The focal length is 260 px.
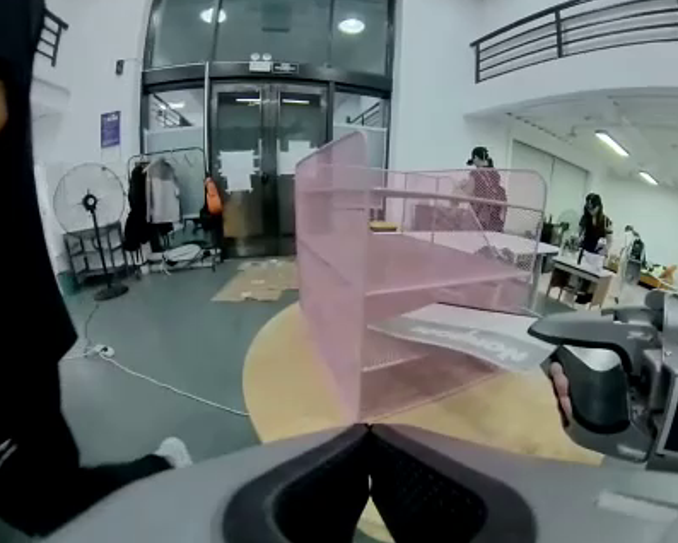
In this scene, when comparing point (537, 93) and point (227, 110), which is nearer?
point (537, 93)

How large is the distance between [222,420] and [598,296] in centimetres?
334.7

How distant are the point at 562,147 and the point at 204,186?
6.689 metres

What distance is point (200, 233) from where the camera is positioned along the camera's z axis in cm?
346.0

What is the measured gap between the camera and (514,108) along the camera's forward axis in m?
2.834

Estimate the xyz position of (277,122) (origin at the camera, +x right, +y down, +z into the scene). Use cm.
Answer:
(-84.3, -201.9, 327.7)

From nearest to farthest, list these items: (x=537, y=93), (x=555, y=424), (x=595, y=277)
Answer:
1. (x=555, y=424)
2. (x=595, y=277)
3. (x=537, y=93)

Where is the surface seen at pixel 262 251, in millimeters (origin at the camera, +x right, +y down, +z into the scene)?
(-1117, -295, 3734)

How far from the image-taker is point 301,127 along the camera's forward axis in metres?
3.373

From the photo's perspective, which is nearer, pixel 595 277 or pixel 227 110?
pixel 595 277

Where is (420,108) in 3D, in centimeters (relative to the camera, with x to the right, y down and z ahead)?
(114.7, -243.8, 342.0)

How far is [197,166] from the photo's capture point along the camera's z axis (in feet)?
10.158

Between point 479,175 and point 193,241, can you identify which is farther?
point 193,241

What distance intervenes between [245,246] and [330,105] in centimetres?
231.7

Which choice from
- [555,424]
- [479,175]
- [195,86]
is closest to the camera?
[555,424]

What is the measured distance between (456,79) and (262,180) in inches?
131.11

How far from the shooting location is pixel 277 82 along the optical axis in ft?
10.209

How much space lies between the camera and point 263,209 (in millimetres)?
3568

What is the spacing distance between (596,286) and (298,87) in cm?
426.0

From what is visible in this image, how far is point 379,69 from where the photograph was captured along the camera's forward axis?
339.5cm

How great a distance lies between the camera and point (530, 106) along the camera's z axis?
104.46 inches

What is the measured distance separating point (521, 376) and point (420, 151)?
3.981 meters

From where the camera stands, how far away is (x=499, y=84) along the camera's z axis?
110.93 inches
